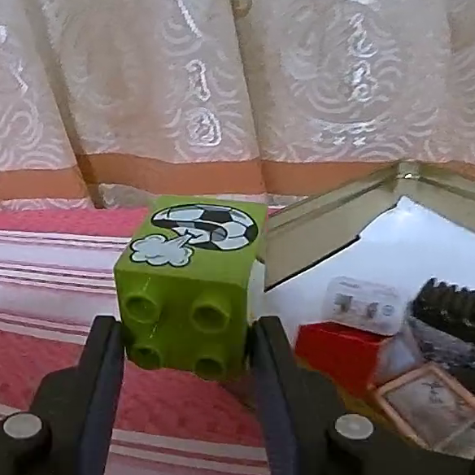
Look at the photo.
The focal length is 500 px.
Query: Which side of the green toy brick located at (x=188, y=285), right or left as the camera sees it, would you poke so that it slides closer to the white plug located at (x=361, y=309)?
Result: left
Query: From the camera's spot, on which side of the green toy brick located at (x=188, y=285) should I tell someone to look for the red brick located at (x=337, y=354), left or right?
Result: right
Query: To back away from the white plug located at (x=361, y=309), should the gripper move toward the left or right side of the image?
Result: left
